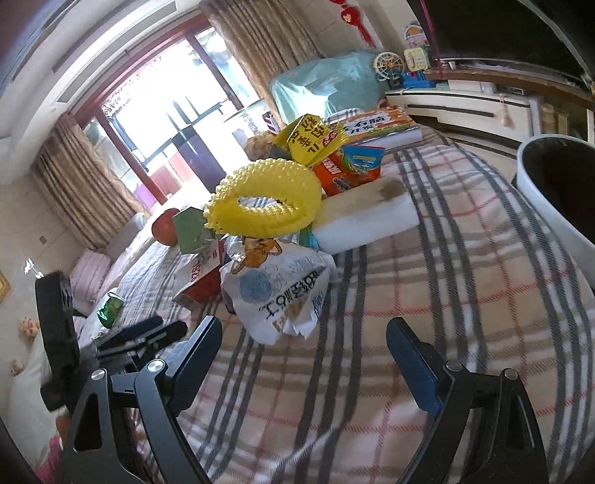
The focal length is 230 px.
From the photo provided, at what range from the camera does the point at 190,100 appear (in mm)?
2774

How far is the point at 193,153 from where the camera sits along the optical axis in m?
0.443

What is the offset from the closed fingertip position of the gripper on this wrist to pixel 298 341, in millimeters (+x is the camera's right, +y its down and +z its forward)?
(-4, 25, 27)

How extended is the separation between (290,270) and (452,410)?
112 millimetres

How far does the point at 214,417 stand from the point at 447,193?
26.8 centimetres

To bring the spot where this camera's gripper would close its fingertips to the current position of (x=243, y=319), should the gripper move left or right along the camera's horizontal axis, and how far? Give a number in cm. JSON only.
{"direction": "left", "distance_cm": 3.7}

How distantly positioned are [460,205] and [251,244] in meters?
0.166

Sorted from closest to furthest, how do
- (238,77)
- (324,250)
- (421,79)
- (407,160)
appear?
(324,250), (407,160), (421,79), (238,77)

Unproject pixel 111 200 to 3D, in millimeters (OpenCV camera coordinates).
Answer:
(-2067, -597, 1776)

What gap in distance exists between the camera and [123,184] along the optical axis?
181.0 centimetres

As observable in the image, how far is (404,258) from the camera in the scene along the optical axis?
0.521 feet

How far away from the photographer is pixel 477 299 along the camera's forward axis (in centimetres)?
10.8

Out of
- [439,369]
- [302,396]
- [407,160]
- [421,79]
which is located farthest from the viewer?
[421,79]

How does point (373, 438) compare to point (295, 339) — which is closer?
point (373, 438)

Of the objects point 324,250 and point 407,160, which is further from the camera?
point 407,160

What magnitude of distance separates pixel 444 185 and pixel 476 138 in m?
1.384

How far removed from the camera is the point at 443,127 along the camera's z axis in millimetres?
1145

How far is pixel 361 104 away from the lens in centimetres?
142.3

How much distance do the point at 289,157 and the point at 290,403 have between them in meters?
0.204

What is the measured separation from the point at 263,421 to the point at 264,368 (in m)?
0.042

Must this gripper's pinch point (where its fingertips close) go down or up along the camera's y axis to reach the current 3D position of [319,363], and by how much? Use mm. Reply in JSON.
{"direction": "down", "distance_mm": 33}

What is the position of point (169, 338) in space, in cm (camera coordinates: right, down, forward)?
(-11.6, 7.2, 16.7)

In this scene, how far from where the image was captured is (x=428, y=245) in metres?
0.152

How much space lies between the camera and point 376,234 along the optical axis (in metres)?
0.159

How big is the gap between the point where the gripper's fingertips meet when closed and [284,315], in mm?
12

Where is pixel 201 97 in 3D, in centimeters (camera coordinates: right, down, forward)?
(-164.2, -258.5, 281.4)

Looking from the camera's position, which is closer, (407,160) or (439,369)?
(439,369)
